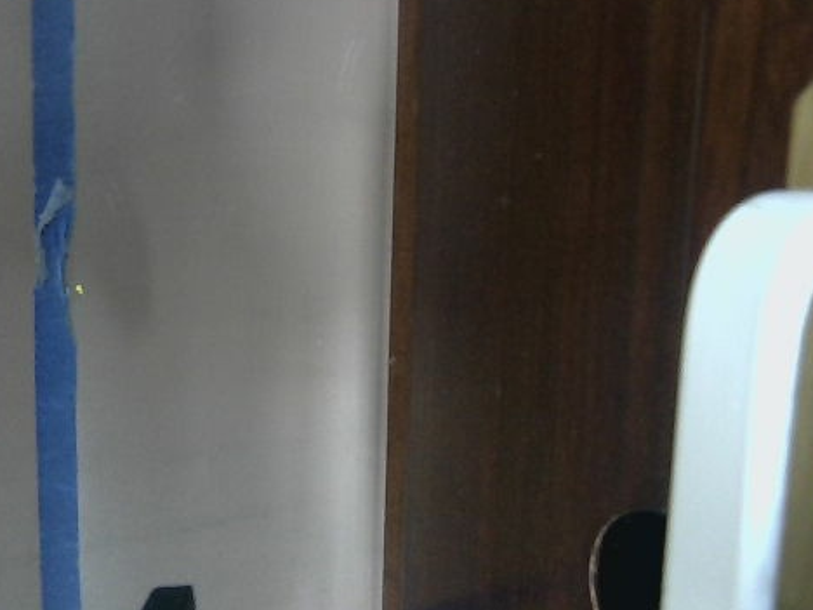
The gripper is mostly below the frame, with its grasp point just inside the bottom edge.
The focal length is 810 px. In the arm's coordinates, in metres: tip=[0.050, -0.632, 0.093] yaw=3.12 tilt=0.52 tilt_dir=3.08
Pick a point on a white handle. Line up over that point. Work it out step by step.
White handle: pixel (744, 464)
Where the gripper would land: (254, 465)
Error right in the picture ≈ 0.007 m
Error up in the picture ≈ 0.044 m
Picture right, in the arm's axes = (cos(yaw), sin(yaw)) = (cos(3.12), sin(3.12)) = (-1.000, 0.022)
Picture up, in the arm's axes = (-sin(yaw), cos(yaw)) = (-0.022, -1.000)
Move = error right * picture right + error up * picture up = 0.007 * (-1.000, 0.022) + 0.044 * (-0.022, -1.000) = (-0.008, -0.044) m
New position = tip + move = (0.050, -0.632) + (-0.008, -0.044) = (0.042, -0.676) m
Distance to move = sqrt((-0.008)^2 + (-0.044)^2) = 0.045 m
Lined up already (within 0.02 m)? 0.045 >= 0.02, so no
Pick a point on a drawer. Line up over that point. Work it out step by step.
Drawer: pixel (561, 238)
Where the gripper would land: (254, 465)
Error right in the picture ≈ 0.046 m
Error up in the picture ≈ 0.070 m
Picture right, in the arm's axes = (cos(yaw), sin(yaw)) = (cos(3.12), sin(3.12)) = (-1.000, 0.022)
Picture up, in the arm's axes = (-sin(yaw), cos(yaw)) = (-0.022, -1.000)
Move = error right * picture right + error up * picture up = 0.046 * (-1.000, 0.022) + 0.070 * (-0.022, -1.000) = (-0.048, -0.069) m
New position = tip + move = (0.050, -0.632) + (-0.048, -0.069) = (0.002, -0.701) m
Distance to move = sqrt((-0.048)^2 + (-0.069)^2) = 0.084 m
Lined up already (within 0.02 m)? 0.084 >= 0.02, so no
